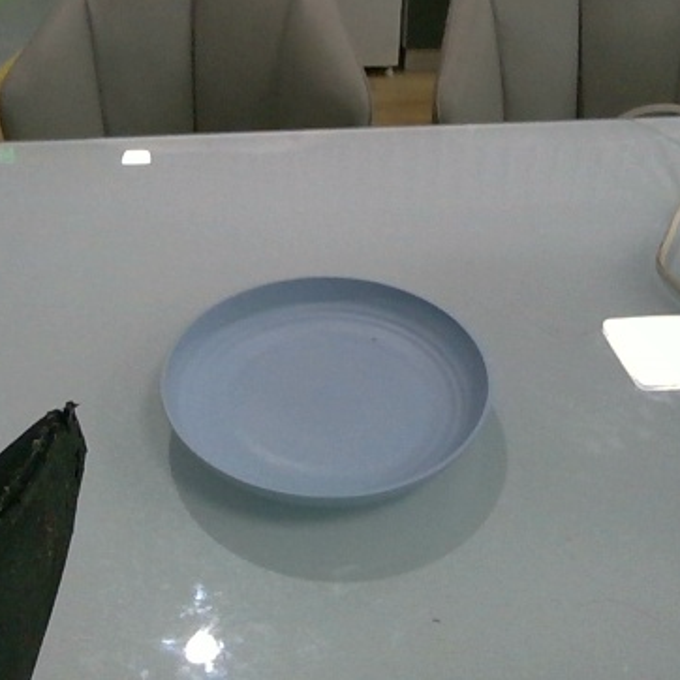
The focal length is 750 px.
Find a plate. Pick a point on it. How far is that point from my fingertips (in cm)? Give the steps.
Where the fingertips would meet: at (361, 398), depth ~ 10.2 cm
Plate: at (327, 384), depth ~ 47.7 cm
Ahead = object depth - fingertip depth = 47.7 - 10.2 = 37.5 cm
Right of the fingertips ~ 1.1 cm
Down from the fingertips ~ 7.0 cm
Total distance = sqrt(ahead**2 + right**2 + down**2) = sqrt(37.5**2 + 1.1**2 + 7.0**2) = 38.2 cm
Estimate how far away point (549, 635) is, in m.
0.336
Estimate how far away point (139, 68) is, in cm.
101.1
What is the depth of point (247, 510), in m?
0.398
